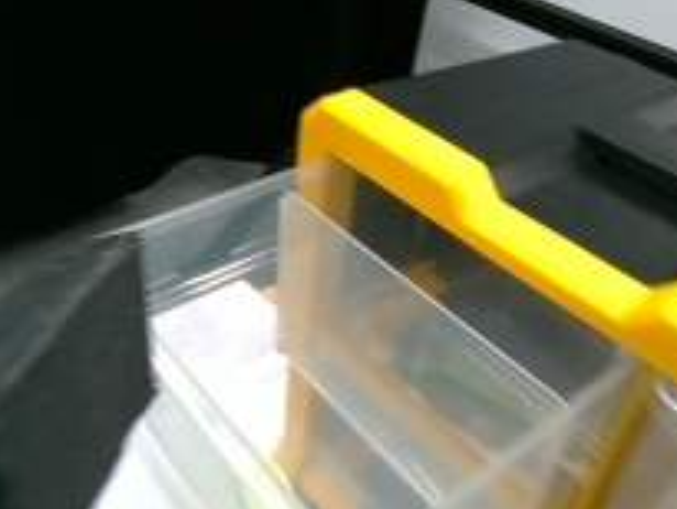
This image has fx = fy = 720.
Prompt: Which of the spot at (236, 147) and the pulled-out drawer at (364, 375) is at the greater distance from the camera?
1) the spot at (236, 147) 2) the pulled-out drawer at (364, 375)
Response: 1

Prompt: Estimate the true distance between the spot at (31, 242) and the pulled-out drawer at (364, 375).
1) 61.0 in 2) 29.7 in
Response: 1

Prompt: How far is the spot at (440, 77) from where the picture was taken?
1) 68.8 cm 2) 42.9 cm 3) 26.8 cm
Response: 3

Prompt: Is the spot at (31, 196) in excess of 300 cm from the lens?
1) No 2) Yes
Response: 1

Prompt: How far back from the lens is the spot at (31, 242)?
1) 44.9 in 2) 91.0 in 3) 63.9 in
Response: 3

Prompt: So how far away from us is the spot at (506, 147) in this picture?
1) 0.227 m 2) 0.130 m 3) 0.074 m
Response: 1

